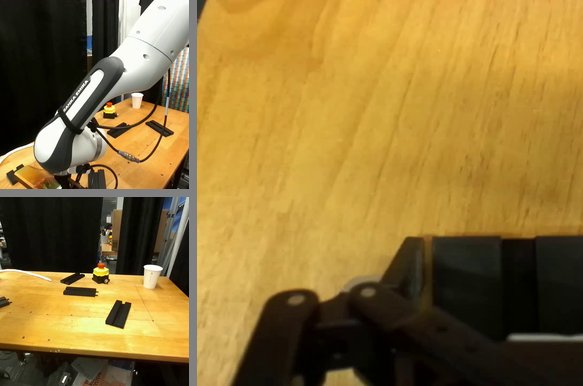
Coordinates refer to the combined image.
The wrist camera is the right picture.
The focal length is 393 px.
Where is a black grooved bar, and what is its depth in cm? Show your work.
Location: (469, 279)
Edge pixels: (431, 288), (503, 287)
Apparent span = √((503 − 431)² + (288 − 287)²) = 72 px
True span ≈ 2.6 cm
Depth = focal length × true span ÷ apparent span = 393 × 2.6 ÷ 72 = 14.2 cm
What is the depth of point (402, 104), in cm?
17.1
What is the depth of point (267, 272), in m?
0.16
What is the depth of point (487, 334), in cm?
13.9
